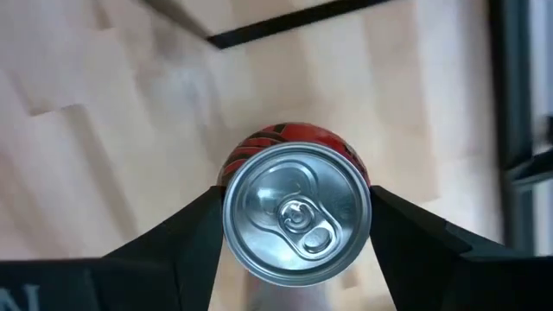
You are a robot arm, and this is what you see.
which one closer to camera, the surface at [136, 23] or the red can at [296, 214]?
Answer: the red can at [296, 214]
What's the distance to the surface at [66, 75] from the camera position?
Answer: about 8.4in
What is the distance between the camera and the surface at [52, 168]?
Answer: about 9.1in
